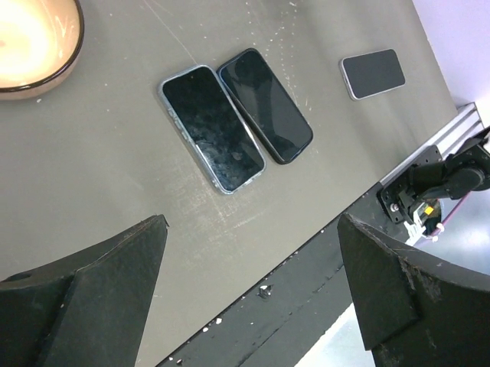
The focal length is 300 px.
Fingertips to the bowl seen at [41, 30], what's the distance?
around 0.279 m
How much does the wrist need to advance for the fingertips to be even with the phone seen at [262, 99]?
around 0.255 m
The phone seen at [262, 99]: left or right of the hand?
right
